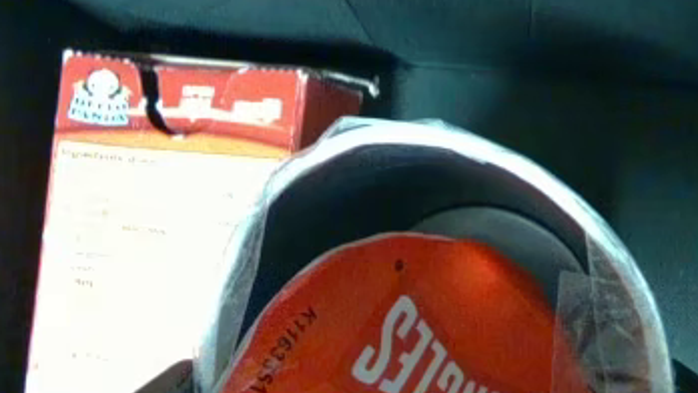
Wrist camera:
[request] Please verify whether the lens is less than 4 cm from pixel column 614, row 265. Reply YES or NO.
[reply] NO
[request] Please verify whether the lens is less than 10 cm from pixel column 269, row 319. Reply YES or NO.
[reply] YES
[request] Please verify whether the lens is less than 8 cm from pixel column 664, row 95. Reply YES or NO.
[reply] NO
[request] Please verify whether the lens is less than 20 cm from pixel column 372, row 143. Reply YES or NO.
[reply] YES
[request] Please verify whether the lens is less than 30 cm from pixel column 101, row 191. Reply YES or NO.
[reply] YES
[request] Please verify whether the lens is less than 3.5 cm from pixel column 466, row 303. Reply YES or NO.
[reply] NO
